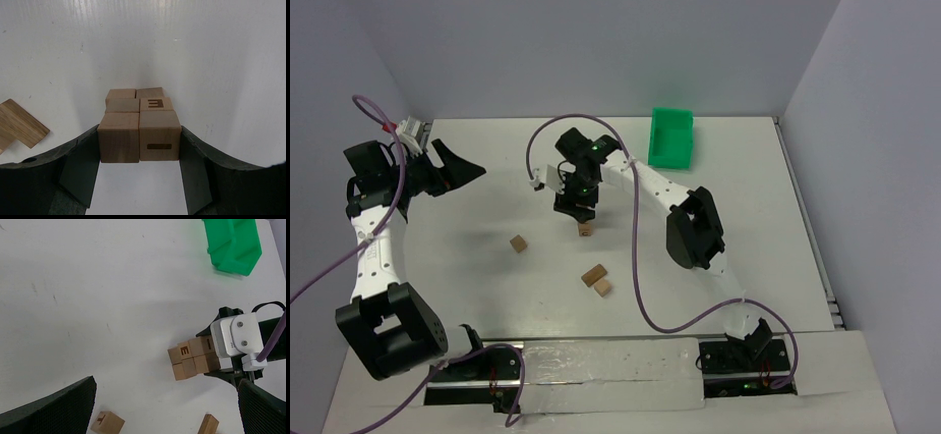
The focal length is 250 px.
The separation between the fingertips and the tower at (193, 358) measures 28 cm.
